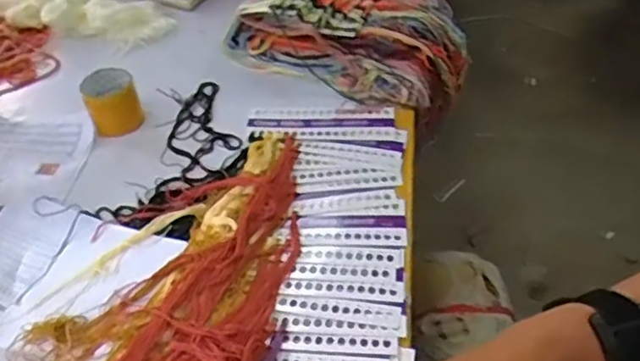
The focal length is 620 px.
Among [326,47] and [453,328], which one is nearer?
[453,328]

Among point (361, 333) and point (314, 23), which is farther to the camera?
point (314, 23)

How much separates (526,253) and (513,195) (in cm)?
27.9

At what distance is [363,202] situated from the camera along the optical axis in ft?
2.95

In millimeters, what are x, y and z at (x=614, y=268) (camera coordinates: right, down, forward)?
(779, 232, 1636)

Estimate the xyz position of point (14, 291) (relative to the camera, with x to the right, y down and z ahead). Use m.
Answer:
(-0.404, 0.146, 0.819)

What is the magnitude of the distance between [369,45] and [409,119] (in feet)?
0.59

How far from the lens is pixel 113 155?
3.281 ft

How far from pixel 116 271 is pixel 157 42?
0.59m

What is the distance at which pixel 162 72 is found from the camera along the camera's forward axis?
1.16 metres

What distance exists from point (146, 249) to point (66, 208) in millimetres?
168

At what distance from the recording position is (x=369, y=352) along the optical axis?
0.73 meters

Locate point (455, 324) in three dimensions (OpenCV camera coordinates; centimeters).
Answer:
(21.7, 23.0, 98.7)

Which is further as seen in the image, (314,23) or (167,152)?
(314,23)

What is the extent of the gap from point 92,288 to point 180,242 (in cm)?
12.4

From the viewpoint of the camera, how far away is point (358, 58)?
1114 mm

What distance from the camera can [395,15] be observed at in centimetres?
111.7

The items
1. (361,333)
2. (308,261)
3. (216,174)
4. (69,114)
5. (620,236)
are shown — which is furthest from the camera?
(620,236)

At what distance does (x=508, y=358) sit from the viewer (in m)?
0.29

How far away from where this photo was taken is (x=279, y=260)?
2.703 ft

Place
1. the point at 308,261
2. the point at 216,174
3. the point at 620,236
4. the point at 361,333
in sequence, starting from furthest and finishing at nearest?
the point at 620,236 → the point at 216,174 → the point at 308,261 → the point at 361,333

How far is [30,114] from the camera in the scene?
1100mm

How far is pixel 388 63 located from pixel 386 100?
8.6cm
